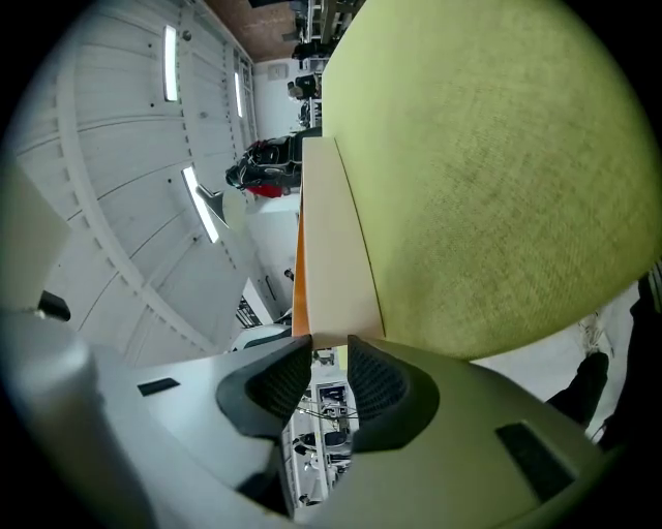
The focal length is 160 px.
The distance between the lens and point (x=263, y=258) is 4.682 metres.
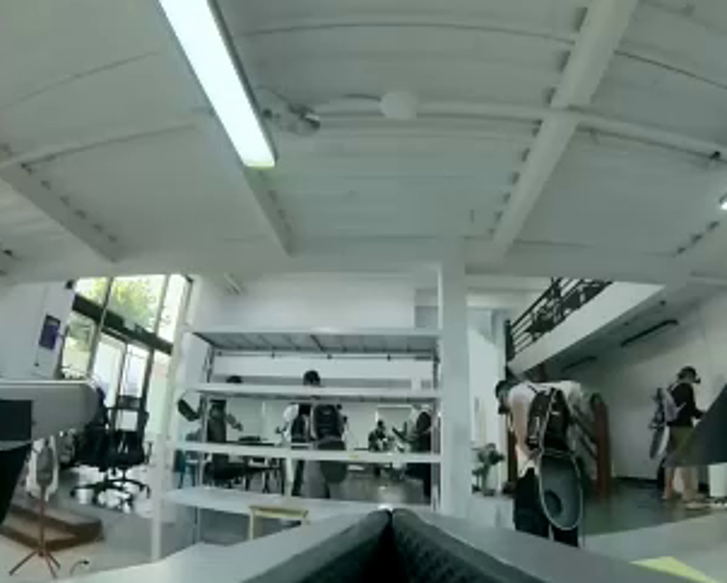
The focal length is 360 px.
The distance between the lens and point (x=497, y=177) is 2.429 metres.
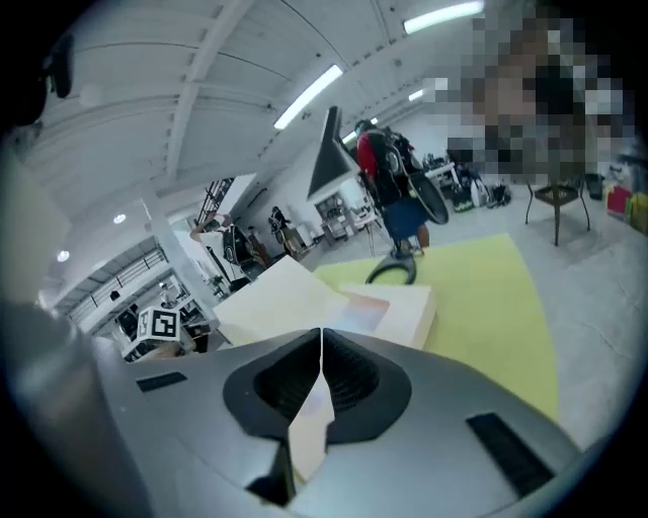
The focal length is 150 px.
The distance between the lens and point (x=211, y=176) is 2.207 metres.
